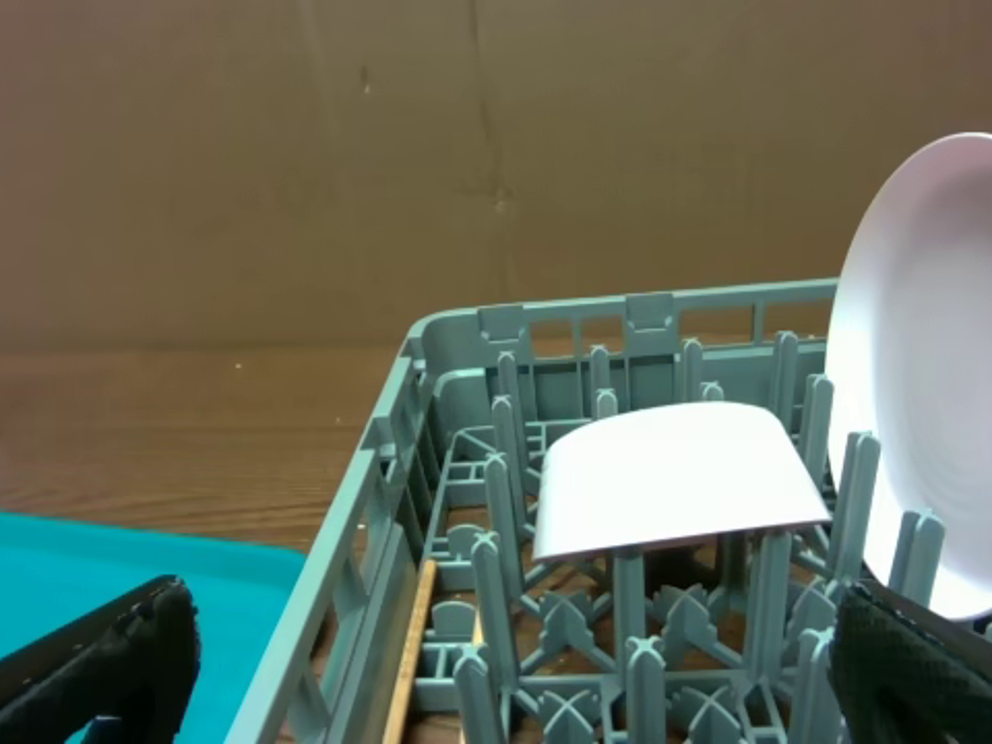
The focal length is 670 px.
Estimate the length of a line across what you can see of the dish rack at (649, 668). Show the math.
Real span ~ 22.8 cm
Opposite edges: (329, 514), (867, 510)
Apparent span = sqrt((867 - 329)**2 + (514 - 510)**2) = 538 px
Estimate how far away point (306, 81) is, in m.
0.576
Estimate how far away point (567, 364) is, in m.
0.448
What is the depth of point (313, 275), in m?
0.656
